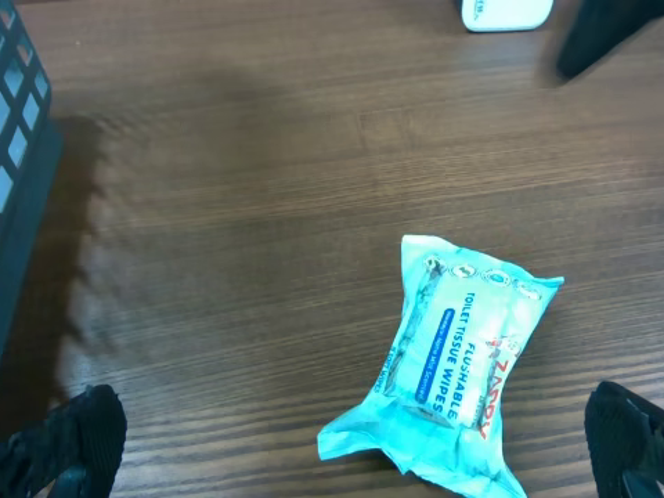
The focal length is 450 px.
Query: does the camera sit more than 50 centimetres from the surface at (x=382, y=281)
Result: Nope.
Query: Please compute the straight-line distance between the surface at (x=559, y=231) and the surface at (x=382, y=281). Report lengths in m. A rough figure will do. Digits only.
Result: 0.12
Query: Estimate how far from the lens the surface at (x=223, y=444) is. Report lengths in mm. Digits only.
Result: 208
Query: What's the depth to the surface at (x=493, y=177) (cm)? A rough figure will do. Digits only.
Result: 31
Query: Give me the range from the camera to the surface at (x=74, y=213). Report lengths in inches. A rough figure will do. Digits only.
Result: 12
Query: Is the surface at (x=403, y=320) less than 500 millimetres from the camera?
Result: Yep.
